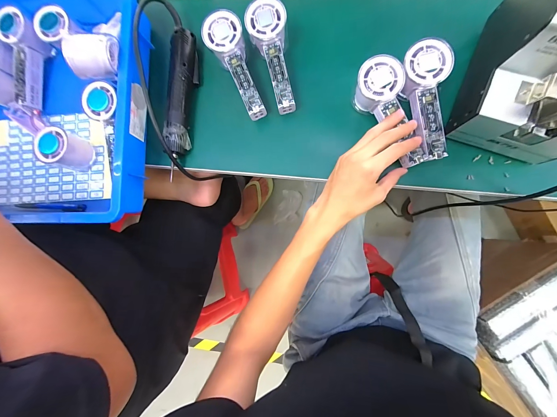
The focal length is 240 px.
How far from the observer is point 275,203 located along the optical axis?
3.789 feet

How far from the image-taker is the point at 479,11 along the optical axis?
35.3 centimetres

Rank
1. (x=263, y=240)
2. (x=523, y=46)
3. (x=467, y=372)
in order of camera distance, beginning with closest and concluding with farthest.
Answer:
(x=523, y=46) < (x=467, y=372) < (x=263, y=240)

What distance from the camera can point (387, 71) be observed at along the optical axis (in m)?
0.312

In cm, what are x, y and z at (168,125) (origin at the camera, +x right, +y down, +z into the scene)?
(-17.0, -12.8, 37.8)

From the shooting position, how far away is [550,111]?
0.254m

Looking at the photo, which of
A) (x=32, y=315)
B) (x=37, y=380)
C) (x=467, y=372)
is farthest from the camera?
(x=467, y=372)

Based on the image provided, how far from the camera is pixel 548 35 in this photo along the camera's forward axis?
223 millimetres

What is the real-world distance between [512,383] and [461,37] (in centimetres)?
81.0

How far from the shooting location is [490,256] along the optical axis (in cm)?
83.8

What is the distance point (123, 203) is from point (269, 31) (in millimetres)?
318

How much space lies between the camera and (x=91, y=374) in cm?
22.8

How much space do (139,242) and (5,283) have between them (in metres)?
0.275

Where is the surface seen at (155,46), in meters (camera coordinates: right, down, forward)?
(-0.213, -0.281, 0.425)

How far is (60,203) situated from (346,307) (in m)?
0.537

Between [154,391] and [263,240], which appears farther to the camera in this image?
[263,240]

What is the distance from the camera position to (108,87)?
1.186 feet

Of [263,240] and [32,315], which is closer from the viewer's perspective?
[32,315]

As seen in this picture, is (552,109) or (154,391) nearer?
(552,109)

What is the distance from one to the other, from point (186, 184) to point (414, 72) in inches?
17.99

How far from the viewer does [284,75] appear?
356 millimetres

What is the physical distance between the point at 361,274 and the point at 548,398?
59.4 centimetres

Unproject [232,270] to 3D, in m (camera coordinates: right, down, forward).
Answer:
(-0.187, 0.249, 0.987)
